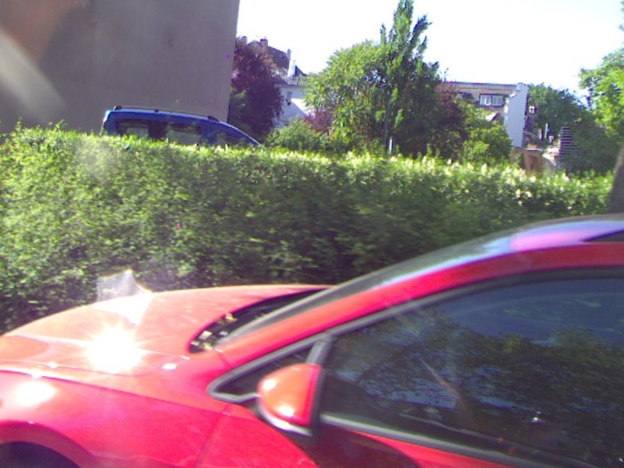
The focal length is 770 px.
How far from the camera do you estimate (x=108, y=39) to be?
21029 millimetres

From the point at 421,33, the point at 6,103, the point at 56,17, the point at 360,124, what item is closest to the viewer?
the point at 6,103

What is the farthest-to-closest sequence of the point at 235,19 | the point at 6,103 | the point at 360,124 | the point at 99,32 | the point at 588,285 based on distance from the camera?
the point at 360,124
the point at 235,19
the point at 99,32
the point at 6,103
the point at 588,285

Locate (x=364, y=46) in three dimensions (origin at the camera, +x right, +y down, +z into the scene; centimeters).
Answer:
(293, -1042, 4463)

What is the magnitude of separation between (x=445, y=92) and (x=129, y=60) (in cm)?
3098

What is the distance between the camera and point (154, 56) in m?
23.3

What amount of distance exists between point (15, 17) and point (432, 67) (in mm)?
27015

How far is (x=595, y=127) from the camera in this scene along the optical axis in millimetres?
18410

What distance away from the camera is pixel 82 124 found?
810 inches

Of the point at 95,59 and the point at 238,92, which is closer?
the point at 95,59

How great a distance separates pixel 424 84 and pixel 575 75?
510 inches

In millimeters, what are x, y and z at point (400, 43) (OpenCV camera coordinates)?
(4497, -9641, 41061)

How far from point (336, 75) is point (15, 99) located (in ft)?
88.1

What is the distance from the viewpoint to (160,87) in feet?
78.4

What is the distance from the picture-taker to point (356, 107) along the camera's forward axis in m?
42.5

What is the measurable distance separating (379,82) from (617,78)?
1482cm

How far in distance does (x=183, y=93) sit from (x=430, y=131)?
18391 mm

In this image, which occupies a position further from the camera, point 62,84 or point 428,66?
point 428,66

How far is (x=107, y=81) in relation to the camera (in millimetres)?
21335

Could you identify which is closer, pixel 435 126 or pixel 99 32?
pixel 99 32

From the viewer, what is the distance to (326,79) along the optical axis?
145 feet

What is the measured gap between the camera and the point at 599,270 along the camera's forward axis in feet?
5.79

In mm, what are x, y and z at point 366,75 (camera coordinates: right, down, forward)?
(2795, -8199, 41842)
